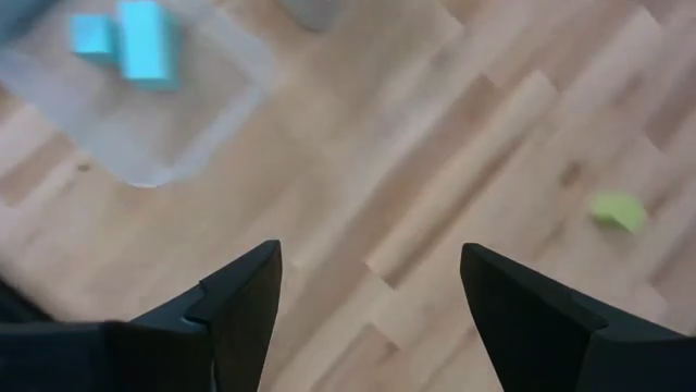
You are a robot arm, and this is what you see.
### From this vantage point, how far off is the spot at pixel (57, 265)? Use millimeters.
303 millimeters

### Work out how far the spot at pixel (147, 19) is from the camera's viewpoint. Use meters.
0.268 meters

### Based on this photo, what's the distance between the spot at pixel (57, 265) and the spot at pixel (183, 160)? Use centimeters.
13.9 centimeters

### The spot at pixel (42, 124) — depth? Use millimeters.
302 millimeters

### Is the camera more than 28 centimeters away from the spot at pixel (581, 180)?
yep

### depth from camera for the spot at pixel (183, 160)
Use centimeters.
32.0 centimeters

